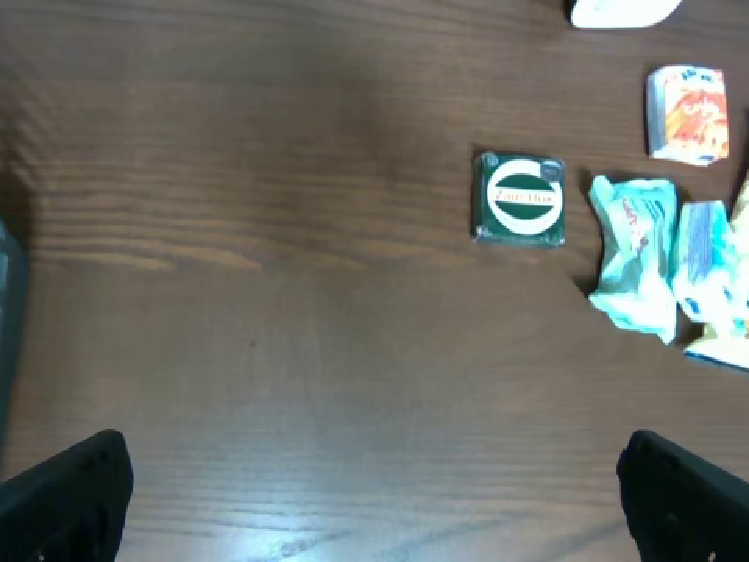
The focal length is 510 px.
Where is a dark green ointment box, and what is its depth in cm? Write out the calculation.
Position in the image: (517, 178)
Edges: (475, 198), (564, 201)
Span in the image = √((564 − 475)² + (201 − 198)²) = 89 px
True span ≈ 6.5 cm
Depth = focal length × true span / span in the image = 510 × 6.5 / 89 = 37.2 cm
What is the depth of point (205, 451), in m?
0.343
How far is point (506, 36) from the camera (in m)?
0.416
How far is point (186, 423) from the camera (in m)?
0.345
